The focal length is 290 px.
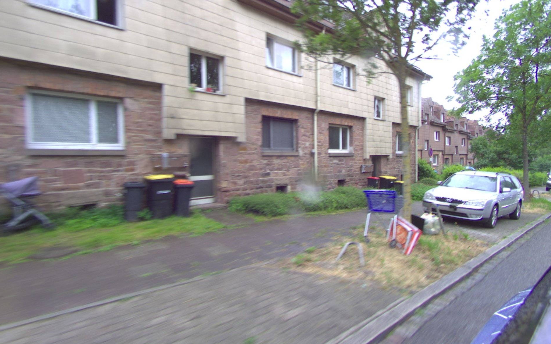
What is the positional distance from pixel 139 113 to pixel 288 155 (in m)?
5.20

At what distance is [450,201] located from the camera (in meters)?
7.09

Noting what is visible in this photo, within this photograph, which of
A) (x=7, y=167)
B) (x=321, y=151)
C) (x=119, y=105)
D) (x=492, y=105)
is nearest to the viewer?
(x=7, y=167)

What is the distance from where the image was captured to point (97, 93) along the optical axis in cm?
646

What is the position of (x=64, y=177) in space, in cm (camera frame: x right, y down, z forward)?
(-448, 12, 609)

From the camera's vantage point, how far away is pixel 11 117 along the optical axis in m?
5.51

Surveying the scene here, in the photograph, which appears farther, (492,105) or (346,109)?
(492,105)

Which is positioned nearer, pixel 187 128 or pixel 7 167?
pixel 7 167

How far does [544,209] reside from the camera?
38.1 ft

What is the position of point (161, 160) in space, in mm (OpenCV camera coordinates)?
(-2896, -287, 7302)

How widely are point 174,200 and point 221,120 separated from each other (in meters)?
2.56

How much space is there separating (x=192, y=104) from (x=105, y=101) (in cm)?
206

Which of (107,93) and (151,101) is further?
(151,101)

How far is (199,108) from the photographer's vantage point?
7945mm

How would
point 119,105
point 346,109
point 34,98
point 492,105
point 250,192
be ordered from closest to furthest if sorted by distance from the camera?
point 34,98 < point 119,105 < point 250,192 < point 346,109 < point 492,105

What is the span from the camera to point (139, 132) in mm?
7084

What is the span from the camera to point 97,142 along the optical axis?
22.1ft

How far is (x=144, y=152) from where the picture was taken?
718cm

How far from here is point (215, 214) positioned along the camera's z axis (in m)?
7.85

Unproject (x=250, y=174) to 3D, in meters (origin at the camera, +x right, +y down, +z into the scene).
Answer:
(-0.82, 0.07, 9.39)

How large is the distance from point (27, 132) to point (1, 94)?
766mm

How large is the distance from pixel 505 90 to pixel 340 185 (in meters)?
9.35

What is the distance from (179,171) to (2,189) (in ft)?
11.4
